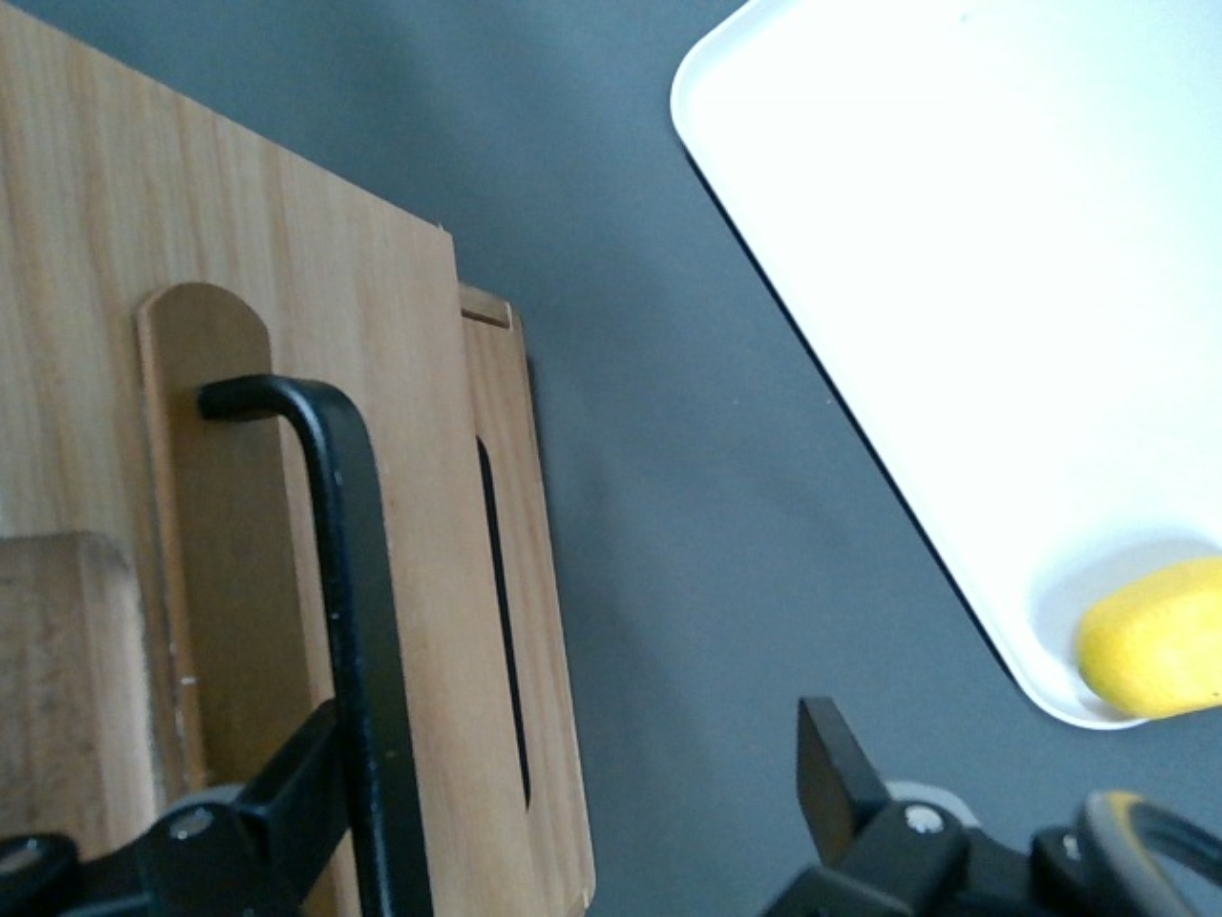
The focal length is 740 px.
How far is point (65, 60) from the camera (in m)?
0.14
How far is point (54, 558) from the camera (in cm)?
13.2
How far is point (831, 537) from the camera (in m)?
0.37
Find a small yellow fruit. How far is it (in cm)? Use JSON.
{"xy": [1152, 639], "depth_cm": 28.7}
